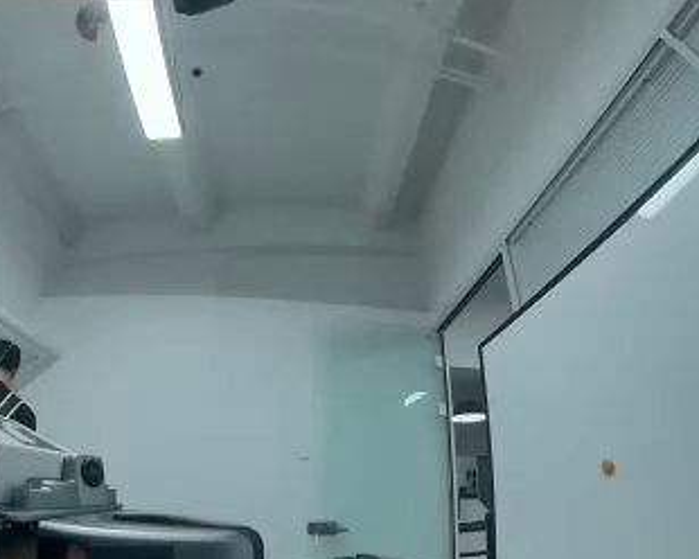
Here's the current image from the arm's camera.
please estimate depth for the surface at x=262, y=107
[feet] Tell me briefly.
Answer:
The camera sees the surface at x=262, y=107 at a depth of 7.7 feet.
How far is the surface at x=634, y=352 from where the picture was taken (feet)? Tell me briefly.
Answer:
The surface at x=634, y=352 is at a depth of 1.7 feet.
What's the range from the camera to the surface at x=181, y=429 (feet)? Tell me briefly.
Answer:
The distance between the lens and the surface at x=181, y=429 is 6.2 feet.
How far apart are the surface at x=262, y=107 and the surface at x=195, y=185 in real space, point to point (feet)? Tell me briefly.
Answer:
Going straight from the surface at x=262, y=107 to the surface at x=195, y=185 covers 2.4 feet.
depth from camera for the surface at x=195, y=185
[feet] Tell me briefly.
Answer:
The surface at x=195, y=185 lies at roughly 8.2 feet from the camera.
